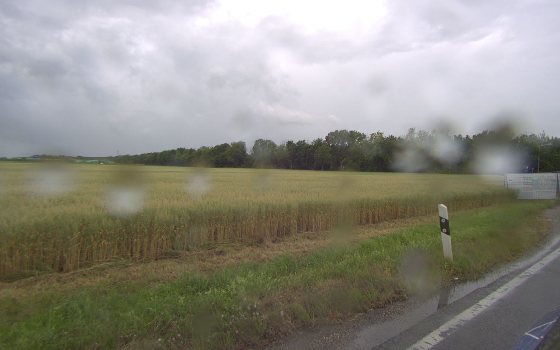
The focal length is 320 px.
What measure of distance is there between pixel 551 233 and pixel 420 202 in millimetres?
5433

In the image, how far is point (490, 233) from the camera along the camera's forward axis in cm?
717

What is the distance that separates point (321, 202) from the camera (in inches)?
390

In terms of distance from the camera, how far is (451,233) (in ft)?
25.0

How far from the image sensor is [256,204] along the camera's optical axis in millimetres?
8348

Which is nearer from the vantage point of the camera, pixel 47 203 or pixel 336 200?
pixel 47 203

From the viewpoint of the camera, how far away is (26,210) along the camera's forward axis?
610cm

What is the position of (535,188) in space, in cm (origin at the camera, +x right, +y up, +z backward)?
(1742, -90, -2211)

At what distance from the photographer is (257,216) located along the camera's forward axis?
28.0ft

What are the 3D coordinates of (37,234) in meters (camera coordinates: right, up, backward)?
(-4.07, -0.96, -5.37)

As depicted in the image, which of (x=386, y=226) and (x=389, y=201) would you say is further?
(x=389, y=201)

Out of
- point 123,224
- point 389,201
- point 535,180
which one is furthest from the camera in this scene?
point 535,180

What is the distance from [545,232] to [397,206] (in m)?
5.01

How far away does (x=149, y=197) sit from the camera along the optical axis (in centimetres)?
911

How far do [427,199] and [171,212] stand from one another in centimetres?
1116

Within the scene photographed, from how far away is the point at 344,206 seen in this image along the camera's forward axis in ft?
35.1

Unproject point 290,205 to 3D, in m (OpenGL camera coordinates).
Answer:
(0.29, -0.84, -9.05)

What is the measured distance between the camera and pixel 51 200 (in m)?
7.43

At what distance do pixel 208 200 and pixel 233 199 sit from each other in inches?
42.4

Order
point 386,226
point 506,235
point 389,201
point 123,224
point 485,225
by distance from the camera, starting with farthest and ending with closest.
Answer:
point 389,201
point 386,226
point 485,225
point 506,235
point 123,224

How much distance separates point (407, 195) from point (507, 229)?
5490 millimetres

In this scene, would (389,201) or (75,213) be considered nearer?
(75,213)

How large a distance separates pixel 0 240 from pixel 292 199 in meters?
6.64
